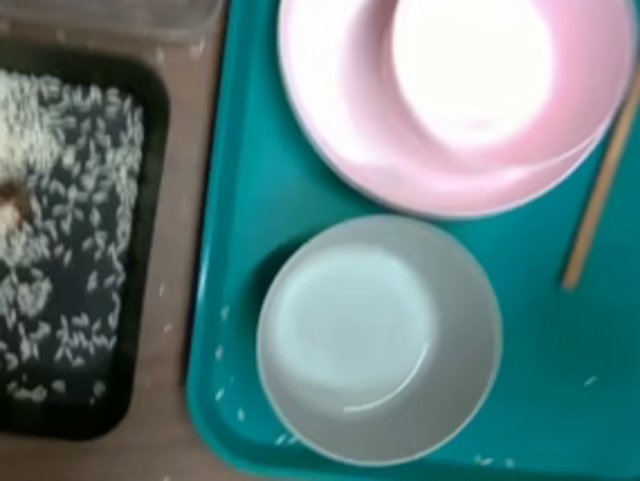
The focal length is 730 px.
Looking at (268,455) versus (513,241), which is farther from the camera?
(513,241)

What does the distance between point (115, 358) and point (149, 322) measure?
0.085 ft

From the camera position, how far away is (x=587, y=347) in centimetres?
44.1

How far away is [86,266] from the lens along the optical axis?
366 millimetres

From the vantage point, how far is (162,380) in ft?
1.240

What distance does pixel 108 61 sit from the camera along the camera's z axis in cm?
37.2

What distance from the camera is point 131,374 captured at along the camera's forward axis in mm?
370

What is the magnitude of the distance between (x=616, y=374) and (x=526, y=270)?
8.0cm

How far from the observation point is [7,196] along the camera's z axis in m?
0.344

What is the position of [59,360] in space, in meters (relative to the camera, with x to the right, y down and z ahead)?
(-0.136, 0.063, 0.361)

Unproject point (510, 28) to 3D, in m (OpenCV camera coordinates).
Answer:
(0.097, -0.111, 0.422)

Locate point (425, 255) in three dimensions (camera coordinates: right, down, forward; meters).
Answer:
(0.050, 0.008, 0.385)

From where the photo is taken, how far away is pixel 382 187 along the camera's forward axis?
39.0 cm

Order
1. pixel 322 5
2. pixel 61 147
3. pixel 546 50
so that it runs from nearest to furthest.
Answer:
pixel 61 147, pixel 322 5, pixel 546 50

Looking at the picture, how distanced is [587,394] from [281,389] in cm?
18.1

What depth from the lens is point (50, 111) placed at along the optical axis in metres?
0.361

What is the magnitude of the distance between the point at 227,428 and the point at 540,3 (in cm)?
27.6

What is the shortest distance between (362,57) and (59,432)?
9.97 inches

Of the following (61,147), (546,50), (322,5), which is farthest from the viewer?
(546,50)

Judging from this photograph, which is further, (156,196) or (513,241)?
(513,241)

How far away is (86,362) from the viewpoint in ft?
1.198

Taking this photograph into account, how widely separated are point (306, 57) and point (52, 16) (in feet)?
0.431
